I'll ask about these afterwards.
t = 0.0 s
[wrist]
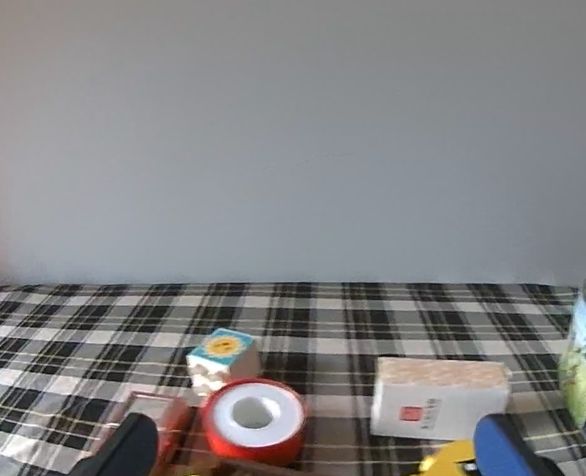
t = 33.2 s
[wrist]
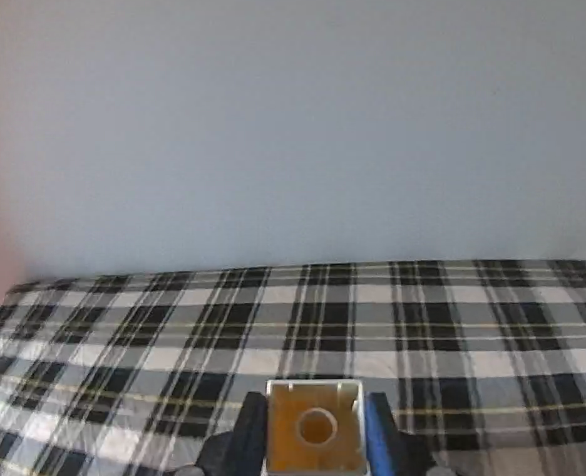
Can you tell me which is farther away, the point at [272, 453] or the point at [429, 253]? The point at [429, 253].
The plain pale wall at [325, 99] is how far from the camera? 10.5 inches.
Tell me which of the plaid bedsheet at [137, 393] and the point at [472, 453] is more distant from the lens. The plaid bedsheet at [137, 393].
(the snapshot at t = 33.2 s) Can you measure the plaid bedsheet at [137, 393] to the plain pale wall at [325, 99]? 9.3 inches.
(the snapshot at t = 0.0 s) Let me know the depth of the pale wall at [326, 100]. 13.9 inches.
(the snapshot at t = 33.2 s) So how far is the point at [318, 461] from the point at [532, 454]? 4.7 inches.
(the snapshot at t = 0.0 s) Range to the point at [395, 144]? 14.2 inches.
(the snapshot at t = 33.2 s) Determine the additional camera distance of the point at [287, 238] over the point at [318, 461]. 8.6 inches.
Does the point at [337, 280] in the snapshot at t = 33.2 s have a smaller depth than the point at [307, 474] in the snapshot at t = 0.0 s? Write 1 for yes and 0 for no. 0
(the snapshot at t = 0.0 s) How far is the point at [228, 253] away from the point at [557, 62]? 16.6 inches.
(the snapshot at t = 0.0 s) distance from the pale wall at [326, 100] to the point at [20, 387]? 14.5 inches.
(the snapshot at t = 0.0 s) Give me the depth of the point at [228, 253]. 15.8 inches.
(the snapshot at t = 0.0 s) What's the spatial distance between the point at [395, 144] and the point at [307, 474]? 12.0 inches.
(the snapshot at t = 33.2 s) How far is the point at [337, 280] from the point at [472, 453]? 6.8 inches.
